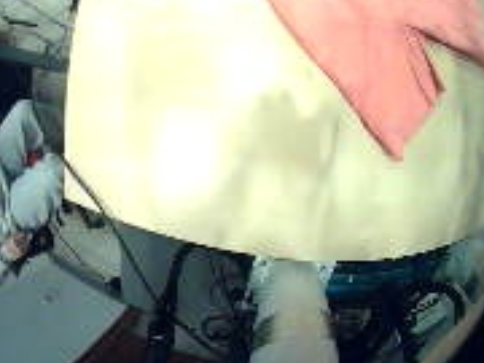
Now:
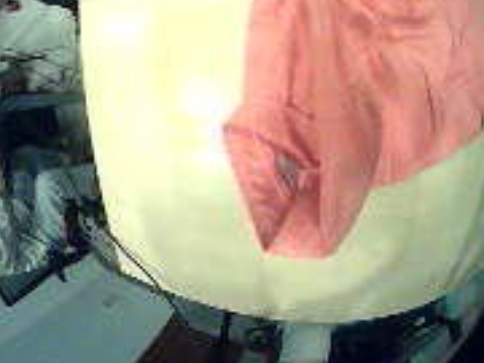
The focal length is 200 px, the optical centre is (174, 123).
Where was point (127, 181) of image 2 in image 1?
[97, 68]
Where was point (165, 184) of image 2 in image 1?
[135, 60]
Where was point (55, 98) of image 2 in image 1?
[36, 58]
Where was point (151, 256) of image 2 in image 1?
[103, 162]
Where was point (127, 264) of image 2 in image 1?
[76, 191]
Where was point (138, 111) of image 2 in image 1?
[125, 0]
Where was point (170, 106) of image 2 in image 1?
out of view
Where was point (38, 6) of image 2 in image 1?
out of view
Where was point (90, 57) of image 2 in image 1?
out of view
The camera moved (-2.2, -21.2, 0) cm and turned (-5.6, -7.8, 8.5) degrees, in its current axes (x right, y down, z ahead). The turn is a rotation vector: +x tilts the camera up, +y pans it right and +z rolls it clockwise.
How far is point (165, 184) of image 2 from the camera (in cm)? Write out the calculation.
Same point in image 1: (135, 60)
Lens distortion: small
Corrected for the turn = (135, 60) rotated by (5.6, 7.8, -8.5) degrees = (151, 44)
Parallax in y = 44 - 184 = -140 px
Pixels from centre = 44 - 123 = -79 px
Depth = (focal length × move down - pixels from centre × move ahead) / parallax = (200 × (-21.2) - (-79) × 0) / (-140) = (-4240 - 0) / (-140) = -4240 / (-140) = 30.3 cm
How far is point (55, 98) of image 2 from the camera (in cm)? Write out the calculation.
Same point in image 1: (36, 58)
Lens distortion: too large to triangulate
Depth by eye ≈ 102.2 cm
